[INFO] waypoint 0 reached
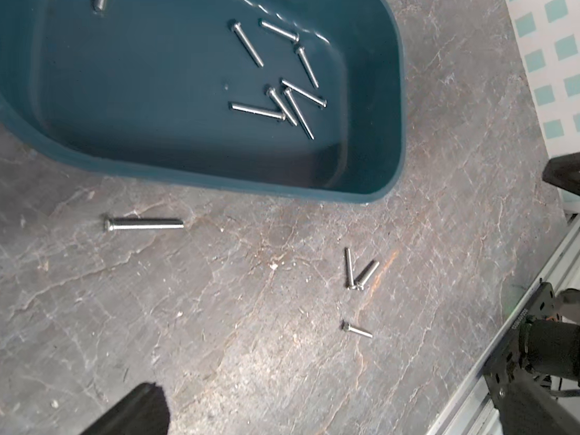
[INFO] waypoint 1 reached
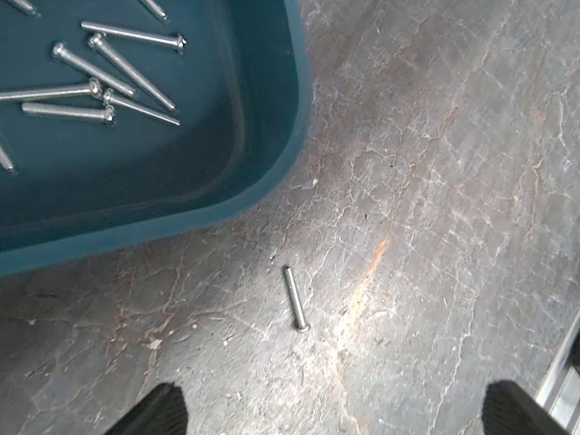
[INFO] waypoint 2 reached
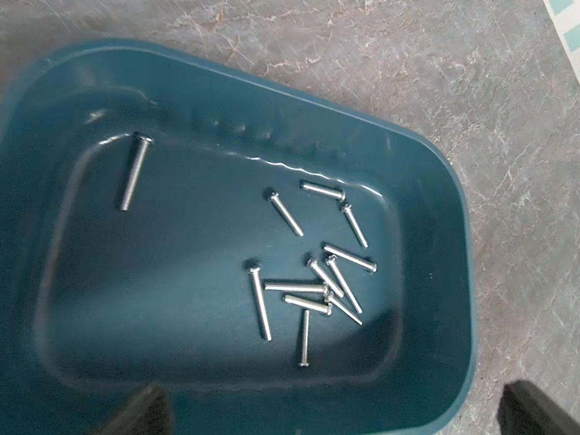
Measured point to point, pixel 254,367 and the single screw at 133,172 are 126 millimeters apart.
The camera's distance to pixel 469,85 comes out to 347 millimeters.
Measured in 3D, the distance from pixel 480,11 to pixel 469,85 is 109 millimeters.
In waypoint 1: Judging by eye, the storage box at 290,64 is 136 millimeters from the camera.
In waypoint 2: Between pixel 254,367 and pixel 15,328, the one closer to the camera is pixel 15,328.
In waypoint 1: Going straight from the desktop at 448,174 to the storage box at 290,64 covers 149 millimeters.
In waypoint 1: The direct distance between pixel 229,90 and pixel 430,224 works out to 145 millimeters.
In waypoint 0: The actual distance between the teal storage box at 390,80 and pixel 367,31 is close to 48 millimeters.
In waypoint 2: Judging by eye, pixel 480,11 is 383 millimeters from the camera.
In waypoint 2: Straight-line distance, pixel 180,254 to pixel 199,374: 63 millimeters.
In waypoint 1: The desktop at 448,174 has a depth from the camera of 232 millimeters.
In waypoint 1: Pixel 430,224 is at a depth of 224 millimeters.
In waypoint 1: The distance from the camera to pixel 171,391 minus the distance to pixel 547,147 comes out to -173 millimeters.
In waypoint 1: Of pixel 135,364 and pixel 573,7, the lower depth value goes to pixel 135,364.
